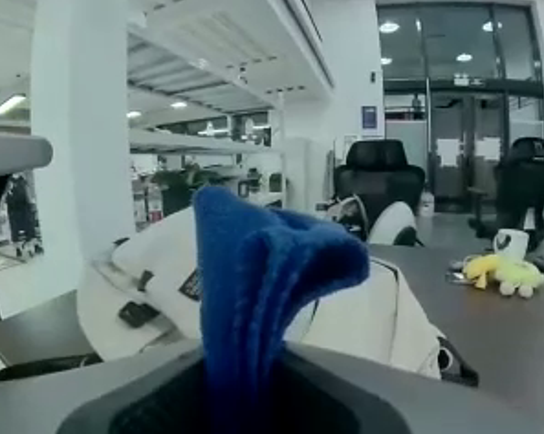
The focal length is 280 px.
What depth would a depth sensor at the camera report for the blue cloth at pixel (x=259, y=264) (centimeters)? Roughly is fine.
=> 9 cm
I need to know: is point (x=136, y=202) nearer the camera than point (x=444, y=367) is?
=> no
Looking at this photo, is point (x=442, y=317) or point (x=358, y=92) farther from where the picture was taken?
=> point (x=358, y=92)
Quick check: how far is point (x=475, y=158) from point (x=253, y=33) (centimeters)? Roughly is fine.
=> 477 cm
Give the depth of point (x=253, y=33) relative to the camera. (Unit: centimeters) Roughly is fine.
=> 295 cm
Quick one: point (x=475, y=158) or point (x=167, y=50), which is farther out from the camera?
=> point (x=475, y=158)
